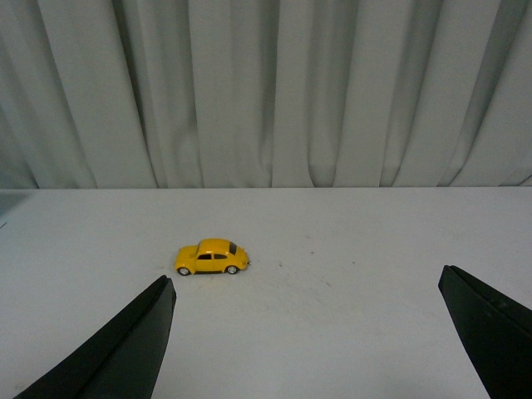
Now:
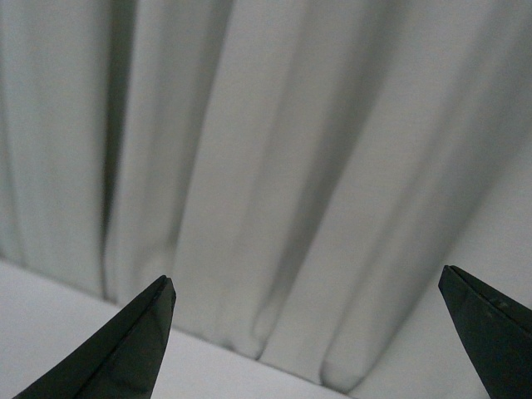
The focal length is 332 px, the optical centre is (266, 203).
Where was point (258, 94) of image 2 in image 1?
out of view
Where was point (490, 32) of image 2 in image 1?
out of view
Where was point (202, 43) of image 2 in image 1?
out of view
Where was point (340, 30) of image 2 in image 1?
out of view
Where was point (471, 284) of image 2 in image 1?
on the gripper
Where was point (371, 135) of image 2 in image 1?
out of view
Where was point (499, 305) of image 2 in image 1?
on the gripper
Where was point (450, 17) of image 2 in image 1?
out of view
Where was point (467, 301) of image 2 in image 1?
on the gripper
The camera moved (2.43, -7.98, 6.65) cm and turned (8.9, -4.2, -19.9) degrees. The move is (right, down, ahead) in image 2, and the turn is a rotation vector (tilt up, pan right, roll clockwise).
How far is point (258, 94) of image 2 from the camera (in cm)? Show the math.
Match in image 1: out of view, so can't triangulate
Depth ≈ 28.2 cm
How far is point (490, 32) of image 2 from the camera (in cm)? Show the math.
Match in image 1: out of view, so can't triangulate
Depth ≈ 24.0 cm
